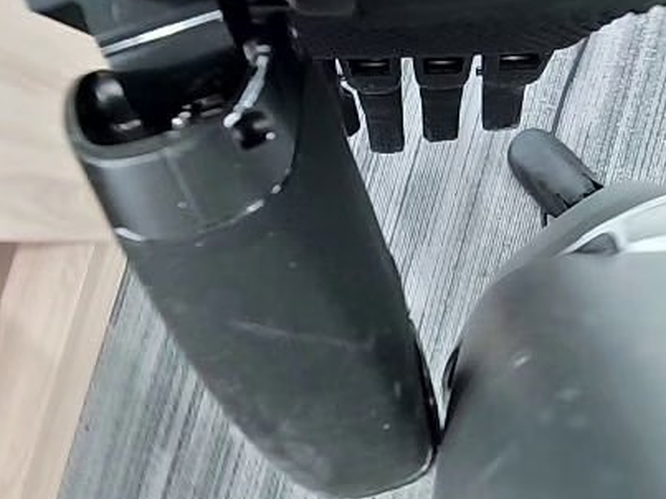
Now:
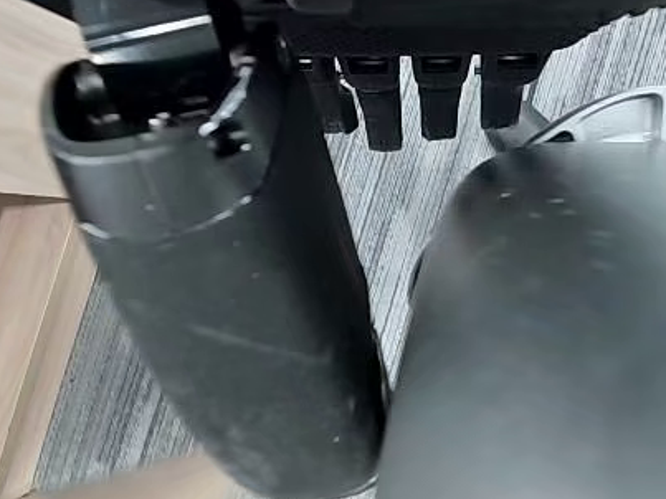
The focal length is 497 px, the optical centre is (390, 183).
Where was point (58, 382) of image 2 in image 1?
[73, 430]
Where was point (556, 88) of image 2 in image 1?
[579, 118]
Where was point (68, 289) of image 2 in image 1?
[83, 335]
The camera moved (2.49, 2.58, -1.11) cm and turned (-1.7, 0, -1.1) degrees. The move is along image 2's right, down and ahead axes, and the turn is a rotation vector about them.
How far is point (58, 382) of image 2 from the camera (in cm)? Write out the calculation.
Same point in image 1: (73, 430)
Lens distortion: small
Corrected for the turn = (73, 430) rotated by (1.7, 0, 1.1) degrees = (73, 406)
Disparity in y = 406 − 382 = 24 px
Pixels from centre = 406 − 183 = 223 px
Depth = (focal length × move down − pixels from centre × move ahead) / disparity = (497 × 2.58 − 223 × (-1.11)) / 24 = (1282.26 − (-247.53)) / 24 = 1529.79 / 24 = 63.7 cm
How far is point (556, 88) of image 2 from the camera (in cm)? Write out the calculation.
Same point in image 1: (579, 118)
Lens distortion: small
Corrected for the turn = (579, 118) rotated by (1.7, 0, 1.1) degrees = (581, 107)
Disparity in x = 581 − 556 = 25 px
Pixels from centre = 581 − 390 = 191 px
Depth = (focal length × move right − pixels from centre × move ahead) / disparity = (497 × 2.49 − 191 × (-1.11)) / 25 = (1237.53 − (-212.01)) / 25 = 1449.54 / 25 = 58.0 cm
